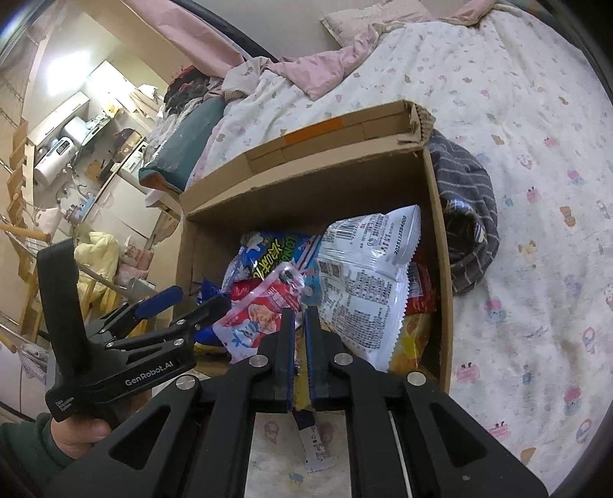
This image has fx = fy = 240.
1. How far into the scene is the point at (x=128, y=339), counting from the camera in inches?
4.9 in or so.
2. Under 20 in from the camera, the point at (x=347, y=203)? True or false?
True.
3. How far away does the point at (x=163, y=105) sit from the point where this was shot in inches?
About 31.9 in.
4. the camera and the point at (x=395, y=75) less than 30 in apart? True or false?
True.
